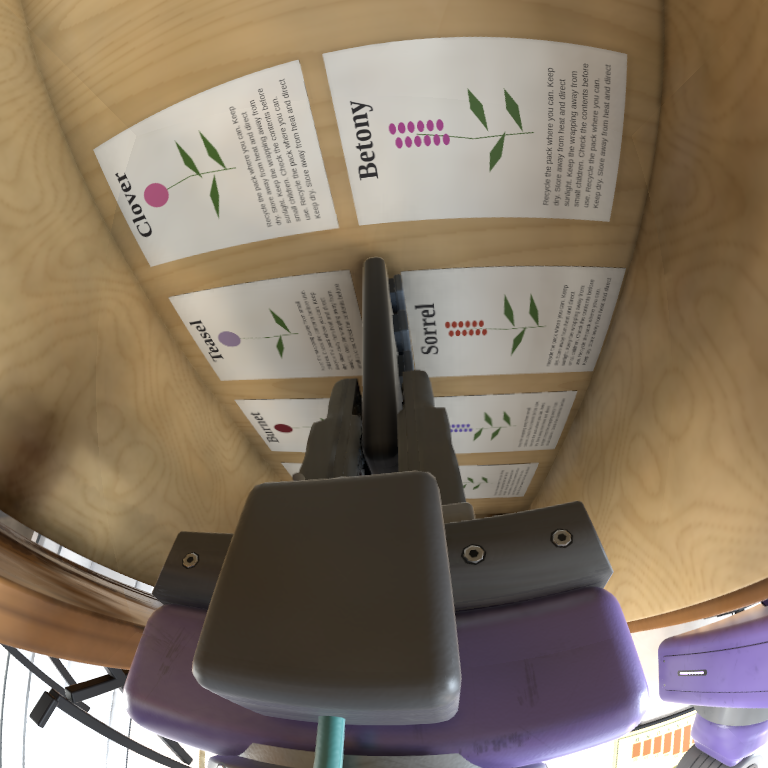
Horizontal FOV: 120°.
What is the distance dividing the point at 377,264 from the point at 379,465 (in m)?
0.116

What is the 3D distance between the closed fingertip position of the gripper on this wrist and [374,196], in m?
0.112

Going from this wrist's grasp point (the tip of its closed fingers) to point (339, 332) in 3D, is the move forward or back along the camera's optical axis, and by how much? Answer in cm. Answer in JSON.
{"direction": "forward", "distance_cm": 10.5}

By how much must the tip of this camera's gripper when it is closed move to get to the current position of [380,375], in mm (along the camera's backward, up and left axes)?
(19, 11, 2)

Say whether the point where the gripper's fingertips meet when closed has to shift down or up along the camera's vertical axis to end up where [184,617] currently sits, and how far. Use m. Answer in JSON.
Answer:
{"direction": "down", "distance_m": 0.038}

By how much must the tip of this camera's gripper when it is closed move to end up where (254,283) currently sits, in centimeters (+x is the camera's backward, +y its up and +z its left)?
(-7.5, 7.6, 8.9)

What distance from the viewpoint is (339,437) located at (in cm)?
11.8

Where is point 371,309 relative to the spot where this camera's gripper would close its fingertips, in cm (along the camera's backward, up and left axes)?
(-0.8, 4.2, 0.6)

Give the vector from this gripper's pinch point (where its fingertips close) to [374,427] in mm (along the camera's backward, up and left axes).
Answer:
(34, -7, 4)

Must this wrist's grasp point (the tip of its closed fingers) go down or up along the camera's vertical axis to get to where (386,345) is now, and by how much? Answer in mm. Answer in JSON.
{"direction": "up", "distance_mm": 24}

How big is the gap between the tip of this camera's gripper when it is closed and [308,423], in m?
0.221

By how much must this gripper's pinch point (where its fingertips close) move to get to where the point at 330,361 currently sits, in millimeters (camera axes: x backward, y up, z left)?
(-130, 26, 43)

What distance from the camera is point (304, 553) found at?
0.144 feet

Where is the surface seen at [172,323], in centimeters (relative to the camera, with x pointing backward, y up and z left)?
(-26.9, 5.1, 17.7)

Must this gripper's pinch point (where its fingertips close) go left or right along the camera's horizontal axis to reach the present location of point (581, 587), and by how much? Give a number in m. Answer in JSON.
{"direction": "right", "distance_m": 0.036}

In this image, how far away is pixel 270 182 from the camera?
17.7cm

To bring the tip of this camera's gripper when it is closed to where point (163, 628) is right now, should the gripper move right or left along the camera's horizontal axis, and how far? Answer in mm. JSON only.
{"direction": "left", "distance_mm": 44}

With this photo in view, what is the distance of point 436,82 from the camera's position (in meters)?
0.130
